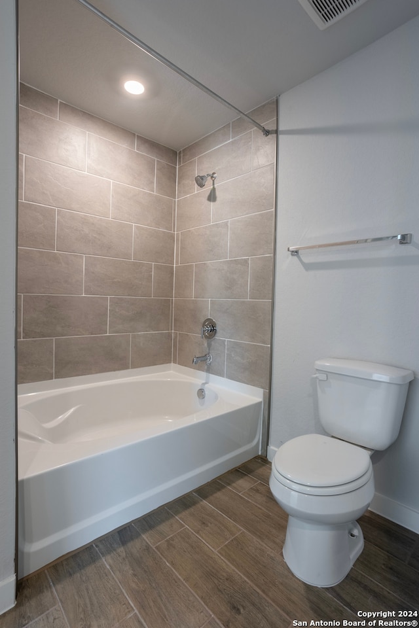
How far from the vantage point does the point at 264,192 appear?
2.16 m

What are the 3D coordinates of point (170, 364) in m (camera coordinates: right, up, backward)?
(-0.36, -0.46, -2.91)

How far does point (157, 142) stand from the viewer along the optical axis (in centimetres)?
269

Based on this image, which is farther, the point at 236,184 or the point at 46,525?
the point at 236,184

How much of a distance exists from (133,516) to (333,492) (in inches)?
38.8

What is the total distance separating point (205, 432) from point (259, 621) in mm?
866

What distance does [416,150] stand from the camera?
150 centimetres

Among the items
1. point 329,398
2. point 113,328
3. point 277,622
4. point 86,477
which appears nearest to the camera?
point 277,622

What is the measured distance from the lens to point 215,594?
3.96 feet

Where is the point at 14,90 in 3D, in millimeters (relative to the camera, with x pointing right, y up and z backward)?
(-674, 773, -1099)

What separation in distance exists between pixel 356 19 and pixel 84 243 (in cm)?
199

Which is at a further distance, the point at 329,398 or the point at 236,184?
the point at 236,184

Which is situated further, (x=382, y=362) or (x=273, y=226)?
(x=273, y=226)

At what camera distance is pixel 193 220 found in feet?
8.82

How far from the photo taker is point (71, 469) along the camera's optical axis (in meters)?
1.34

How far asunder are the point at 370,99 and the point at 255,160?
0.77 metres

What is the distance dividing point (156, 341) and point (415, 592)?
2174mm

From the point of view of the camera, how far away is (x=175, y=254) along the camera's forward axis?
9.43ft

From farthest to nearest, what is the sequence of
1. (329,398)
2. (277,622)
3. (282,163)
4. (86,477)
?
(282,163)
(329,398)
(86,477)
(277,622)

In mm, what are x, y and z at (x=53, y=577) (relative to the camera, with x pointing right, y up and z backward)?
(-617, -1041, -1255)

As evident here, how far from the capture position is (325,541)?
124 cm

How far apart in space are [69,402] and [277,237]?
5.93 ft

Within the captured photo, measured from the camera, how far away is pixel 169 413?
262 cm
